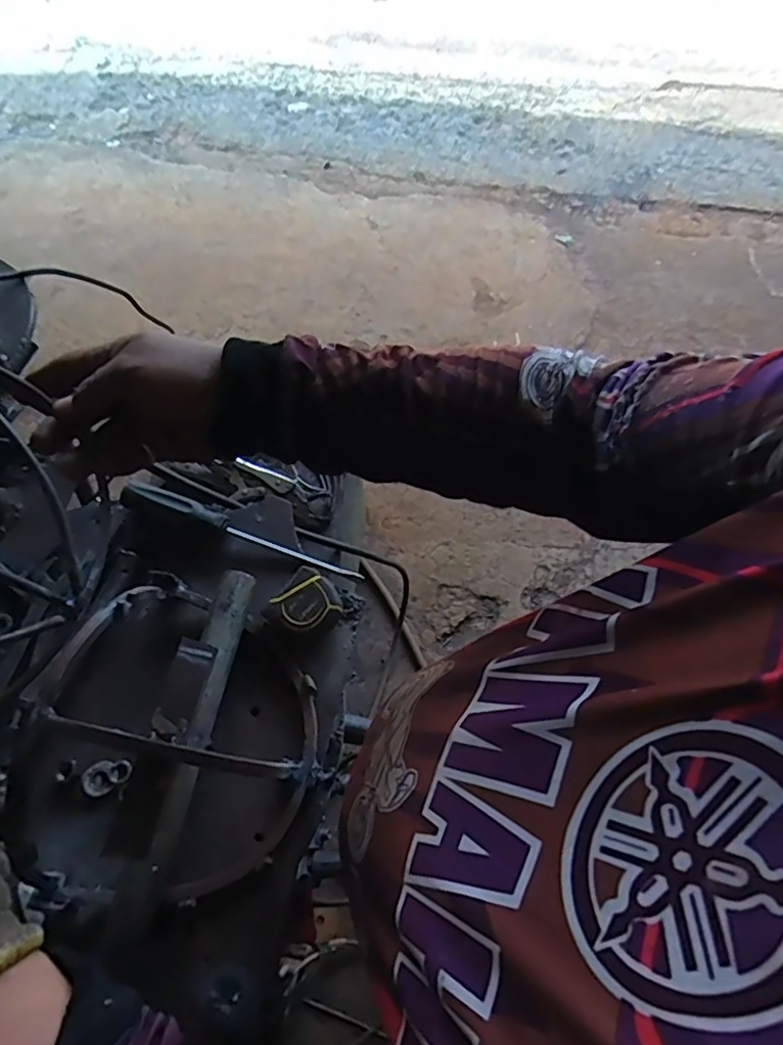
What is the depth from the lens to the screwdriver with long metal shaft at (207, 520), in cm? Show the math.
Edges: (122, 503), (361, 575)
True size across the line of sight ≈ 23.8 cm
Size in pixels = √((361 − 122)² + (575 − 503)²) = 250 px
Focal length ≈ 590 px
Distance from the camera = focal length × true size / size in pixels = 590 × 23.8 / 250 = 56.2 cm
